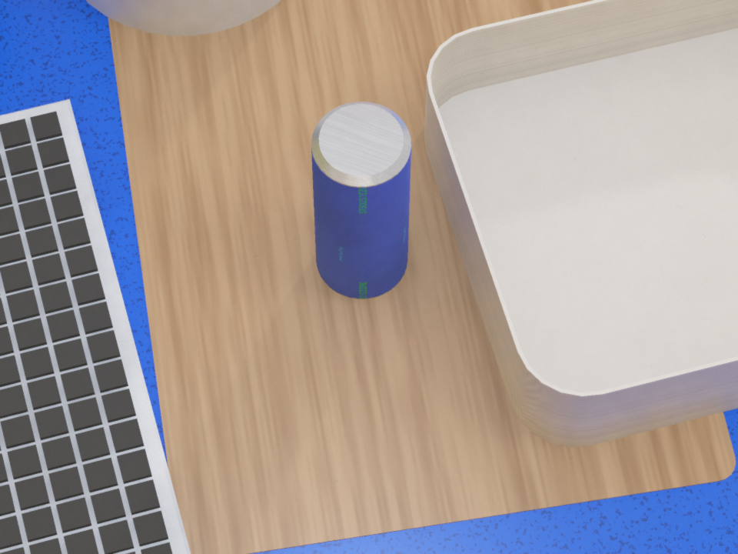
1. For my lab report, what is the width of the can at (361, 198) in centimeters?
approximately 5.2 cm
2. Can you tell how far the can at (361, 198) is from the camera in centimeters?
approximately 119.6 cm
